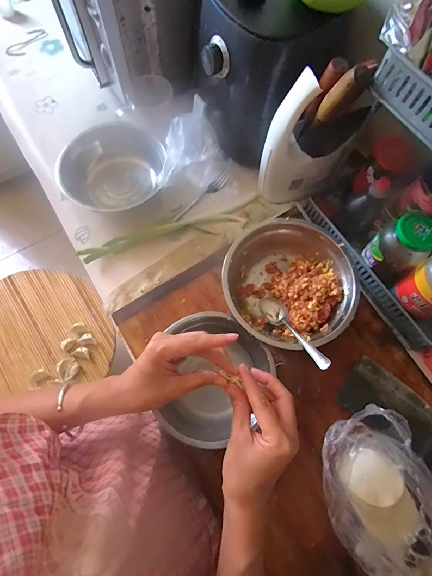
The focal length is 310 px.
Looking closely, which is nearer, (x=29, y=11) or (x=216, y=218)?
(x=216, y=218)

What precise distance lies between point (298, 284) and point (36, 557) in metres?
0.421

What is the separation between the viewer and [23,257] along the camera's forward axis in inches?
55.31

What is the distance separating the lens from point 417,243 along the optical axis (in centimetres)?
45.5

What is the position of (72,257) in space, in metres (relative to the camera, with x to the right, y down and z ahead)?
(-0.656, -0.140, 1.391)

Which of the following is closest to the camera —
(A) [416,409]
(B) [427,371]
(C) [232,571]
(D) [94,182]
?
(C) [232,571]

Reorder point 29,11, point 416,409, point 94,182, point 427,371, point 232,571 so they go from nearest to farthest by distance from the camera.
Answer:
point 232,571
point 416,409
point 427,371
point 94,182
point 29,11

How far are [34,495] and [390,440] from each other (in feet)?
1.351

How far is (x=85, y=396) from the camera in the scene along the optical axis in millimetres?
319

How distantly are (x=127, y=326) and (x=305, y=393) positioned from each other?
306 millimetres

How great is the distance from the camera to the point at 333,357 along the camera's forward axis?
503 mm

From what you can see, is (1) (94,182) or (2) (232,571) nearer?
(2) (232,571)

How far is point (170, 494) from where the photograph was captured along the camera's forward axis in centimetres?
33.9

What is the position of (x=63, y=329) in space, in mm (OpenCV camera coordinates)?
(-507, 136, 1013)

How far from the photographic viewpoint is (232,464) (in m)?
0.294

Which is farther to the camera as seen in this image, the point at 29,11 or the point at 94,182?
the point at 29,11

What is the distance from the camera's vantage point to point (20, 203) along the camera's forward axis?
1509mm

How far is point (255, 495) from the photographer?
28.3cm

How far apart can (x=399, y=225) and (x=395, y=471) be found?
34.6cm

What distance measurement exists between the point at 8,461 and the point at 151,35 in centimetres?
69.2

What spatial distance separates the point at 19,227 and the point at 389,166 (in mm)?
1652

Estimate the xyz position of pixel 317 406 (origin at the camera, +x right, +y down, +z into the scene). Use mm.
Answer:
(158, 185, 476)

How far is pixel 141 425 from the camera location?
0.414m
